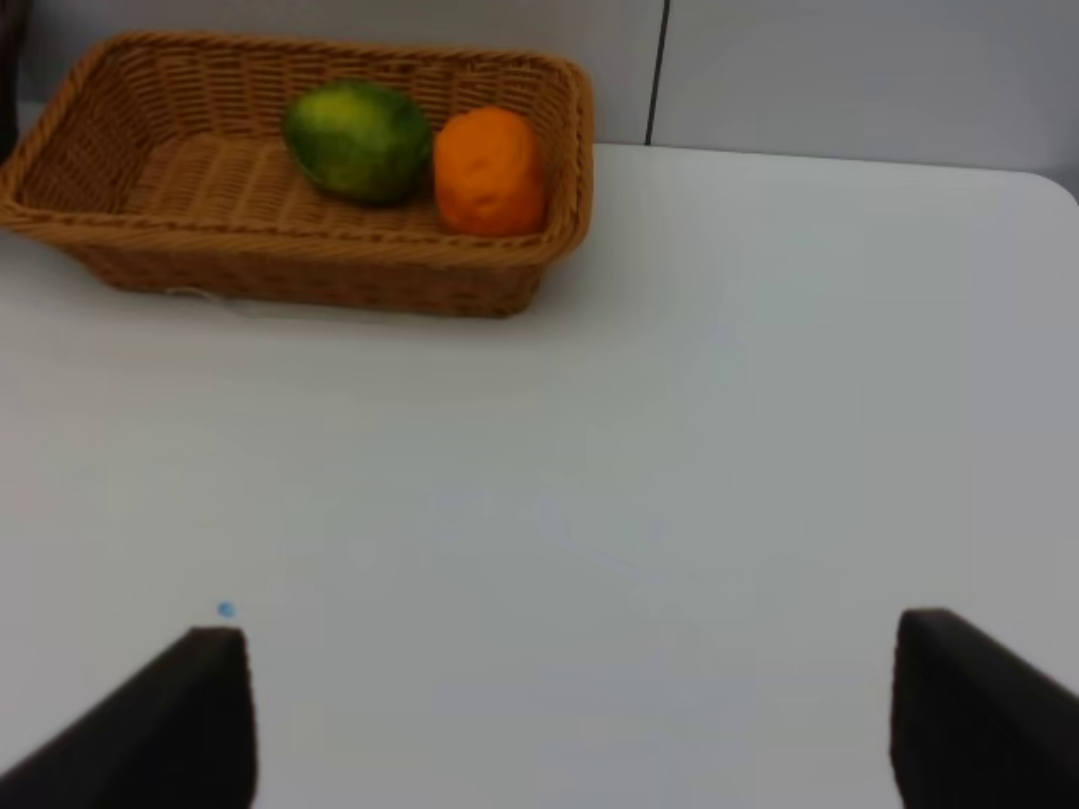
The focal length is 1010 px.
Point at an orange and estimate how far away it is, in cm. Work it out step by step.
Pixel: (491, 172)
Endpoints: (434, 171), (545, 171)
Size in pixels = 545 - 434 = 111 px
Real size ≈ 5.9 cm
Depth = focal length · real size / size in pixels = 1010 · 5.9 / 111 = 53.7 cm
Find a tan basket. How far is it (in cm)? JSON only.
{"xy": [285, 272], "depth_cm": 52.0}
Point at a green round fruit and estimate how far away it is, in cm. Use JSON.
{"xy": [356, 140], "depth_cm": 55.0}
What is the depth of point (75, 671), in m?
0.407
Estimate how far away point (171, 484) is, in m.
0.471
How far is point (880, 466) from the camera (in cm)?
49.0
